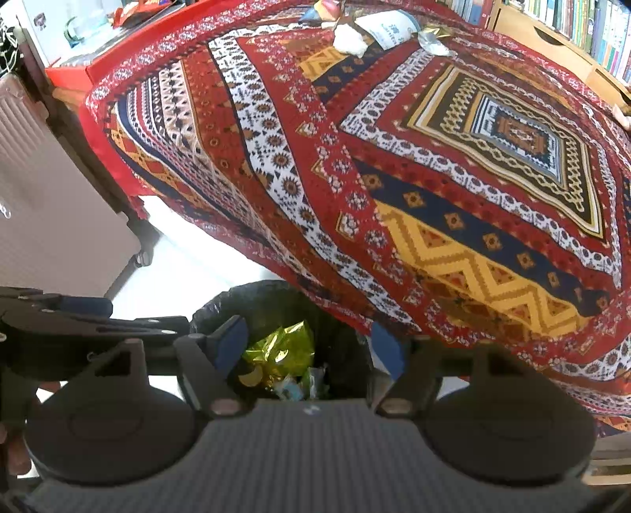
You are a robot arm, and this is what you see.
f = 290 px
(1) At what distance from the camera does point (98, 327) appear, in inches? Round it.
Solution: 4 in
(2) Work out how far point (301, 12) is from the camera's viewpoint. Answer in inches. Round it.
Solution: 15 in
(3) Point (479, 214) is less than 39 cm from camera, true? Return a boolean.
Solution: true
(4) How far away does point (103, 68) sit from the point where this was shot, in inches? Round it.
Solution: 11 in
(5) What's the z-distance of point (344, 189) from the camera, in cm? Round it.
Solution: 20 cm
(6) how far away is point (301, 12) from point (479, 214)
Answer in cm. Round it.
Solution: 45 cm
